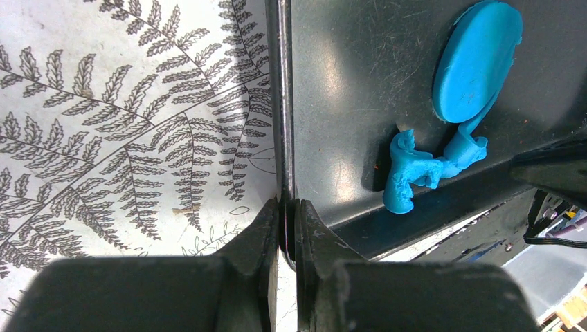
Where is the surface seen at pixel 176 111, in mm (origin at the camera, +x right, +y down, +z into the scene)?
(-43, -21, 109)

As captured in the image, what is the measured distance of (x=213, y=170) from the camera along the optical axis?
0.416ft

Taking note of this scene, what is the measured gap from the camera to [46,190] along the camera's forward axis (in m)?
0.10

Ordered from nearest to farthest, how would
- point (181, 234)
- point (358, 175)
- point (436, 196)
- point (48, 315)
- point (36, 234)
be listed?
point (48, 315) → point (36, 234) → point (181, 234) → point (358, 175) → point (436, 196)

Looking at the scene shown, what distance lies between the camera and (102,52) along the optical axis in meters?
0.09

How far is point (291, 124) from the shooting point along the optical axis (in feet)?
0.40

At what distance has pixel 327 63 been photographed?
126mm

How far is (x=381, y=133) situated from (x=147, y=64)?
11.6 cm

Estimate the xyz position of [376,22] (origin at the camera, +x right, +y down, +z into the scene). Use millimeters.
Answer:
(35, -64, 128)

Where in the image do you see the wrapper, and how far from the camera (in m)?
(474,62), 0.161 m

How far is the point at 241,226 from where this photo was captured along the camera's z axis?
14.8 centimetres

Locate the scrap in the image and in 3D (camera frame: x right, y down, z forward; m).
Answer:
(415,169), at (0.067, 0.000, 0.165)

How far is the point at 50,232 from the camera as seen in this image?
0.354 ft

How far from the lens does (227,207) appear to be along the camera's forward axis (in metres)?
0.14

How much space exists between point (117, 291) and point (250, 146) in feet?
0.33

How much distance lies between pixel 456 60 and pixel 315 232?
12.3 centimetres

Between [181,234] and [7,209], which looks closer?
[7,209]

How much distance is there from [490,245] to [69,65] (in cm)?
37.0

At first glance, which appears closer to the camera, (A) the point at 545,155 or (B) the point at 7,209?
(B) the point at 7,209
